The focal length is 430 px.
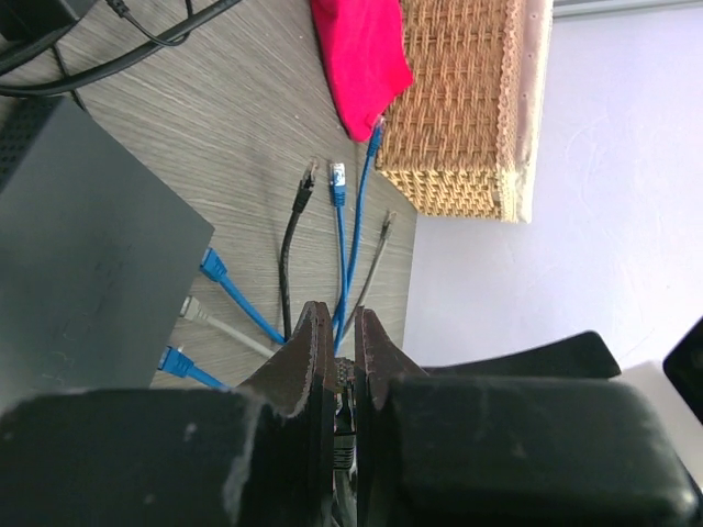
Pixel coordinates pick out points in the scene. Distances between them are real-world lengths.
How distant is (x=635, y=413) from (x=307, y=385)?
0.185 ft

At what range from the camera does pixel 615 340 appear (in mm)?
651

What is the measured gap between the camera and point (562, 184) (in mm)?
696

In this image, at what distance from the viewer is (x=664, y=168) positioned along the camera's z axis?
0.646m

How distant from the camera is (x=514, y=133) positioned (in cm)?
47.1

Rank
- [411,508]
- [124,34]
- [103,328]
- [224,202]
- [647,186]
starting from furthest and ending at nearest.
[647,186], [224,202], [124,34], [103,328], [411,508]

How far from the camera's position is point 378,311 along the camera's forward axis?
59.5 cm

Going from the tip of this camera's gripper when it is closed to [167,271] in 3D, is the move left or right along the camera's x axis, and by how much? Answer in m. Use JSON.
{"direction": "left", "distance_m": 0.088}

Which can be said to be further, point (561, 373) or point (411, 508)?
point (561, 373)

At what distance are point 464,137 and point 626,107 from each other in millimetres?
366

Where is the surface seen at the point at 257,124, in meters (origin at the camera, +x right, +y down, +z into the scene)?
(-0.068, -0.101, 0.308)

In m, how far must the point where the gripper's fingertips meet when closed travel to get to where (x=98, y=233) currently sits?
0.109

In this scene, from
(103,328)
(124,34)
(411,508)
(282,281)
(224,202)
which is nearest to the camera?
(411,508)

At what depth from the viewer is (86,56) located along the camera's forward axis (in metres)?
0.189

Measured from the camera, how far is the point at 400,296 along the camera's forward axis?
68.9 centimetres

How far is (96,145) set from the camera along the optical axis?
0.171 meters

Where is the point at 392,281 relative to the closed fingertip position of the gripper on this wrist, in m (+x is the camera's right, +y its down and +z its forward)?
(0.063, 0.005, 0.494)

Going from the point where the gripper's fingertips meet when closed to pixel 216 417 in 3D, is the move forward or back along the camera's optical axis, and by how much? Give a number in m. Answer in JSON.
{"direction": "back", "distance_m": 0.117}

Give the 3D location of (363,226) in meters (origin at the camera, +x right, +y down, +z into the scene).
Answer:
(0.012, -0.046, 0.513)

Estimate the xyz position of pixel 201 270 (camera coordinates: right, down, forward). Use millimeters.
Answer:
(-90, 3, 255)

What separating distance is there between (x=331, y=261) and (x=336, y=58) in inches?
7.45

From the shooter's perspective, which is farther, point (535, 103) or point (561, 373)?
point (535, 103)

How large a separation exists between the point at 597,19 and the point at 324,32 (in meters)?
0.578

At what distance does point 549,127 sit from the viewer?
2.332 ft

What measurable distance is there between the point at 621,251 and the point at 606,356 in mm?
556

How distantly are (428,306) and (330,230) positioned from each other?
373 millimetres
